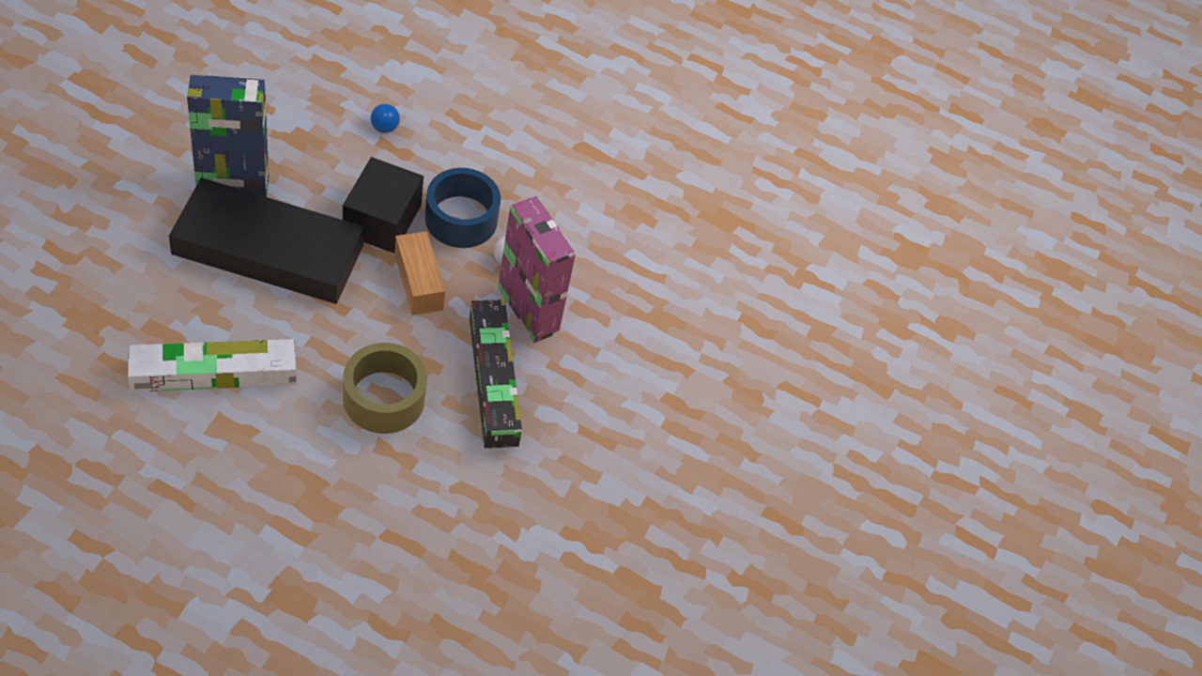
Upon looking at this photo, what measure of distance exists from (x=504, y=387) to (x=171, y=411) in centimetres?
39.2

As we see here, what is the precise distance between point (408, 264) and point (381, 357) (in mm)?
139

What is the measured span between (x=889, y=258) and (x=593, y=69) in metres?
0.502

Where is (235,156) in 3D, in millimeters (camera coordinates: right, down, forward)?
(-458, -227, 2039)

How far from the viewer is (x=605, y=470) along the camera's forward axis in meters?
1.952

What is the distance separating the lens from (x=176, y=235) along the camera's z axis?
79.15 inches

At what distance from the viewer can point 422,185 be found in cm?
210.2

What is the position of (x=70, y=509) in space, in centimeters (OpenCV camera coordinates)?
(-59.5, 19.2, 182.7)

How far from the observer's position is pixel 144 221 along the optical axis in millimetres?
2065

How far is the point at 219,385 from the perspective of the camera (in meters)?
1.936

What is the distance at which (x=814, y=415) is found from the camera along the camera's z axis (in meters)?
2.040

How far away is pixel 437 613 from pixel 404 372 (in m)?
0.314

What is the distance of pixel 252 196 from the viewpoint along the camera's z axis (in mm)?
2061

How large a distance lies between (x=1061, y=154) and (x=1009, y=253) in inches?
8.68

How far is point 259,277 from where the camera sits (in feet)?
6.660

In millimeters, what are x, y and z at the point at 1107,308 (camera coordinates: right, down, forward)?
(686, -40, 2206)

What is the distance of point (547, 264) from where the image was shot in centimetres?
191.2

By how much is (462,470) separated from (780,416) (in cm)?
40.7
